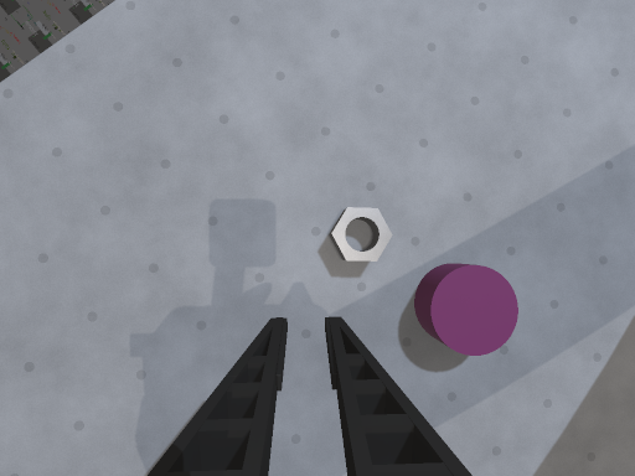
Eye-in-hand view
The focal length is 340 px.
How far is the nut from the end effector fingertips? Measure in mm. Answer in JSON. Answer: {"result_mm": 108}
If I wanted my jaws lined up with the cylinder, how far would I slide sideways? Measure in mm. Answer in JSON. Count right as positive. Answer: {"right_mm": 93}
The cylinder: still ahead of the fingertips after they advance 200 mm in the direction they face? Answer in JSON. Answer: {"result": false}
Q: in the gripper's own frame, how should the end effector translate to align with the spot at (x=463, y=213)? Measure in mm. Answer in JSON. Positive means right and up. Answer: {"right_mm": 105, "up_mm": 19}
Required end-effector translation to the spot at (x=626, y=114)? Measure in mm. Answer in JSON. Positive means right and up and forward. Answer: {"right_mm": 224, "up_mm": 85, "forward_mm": 135}
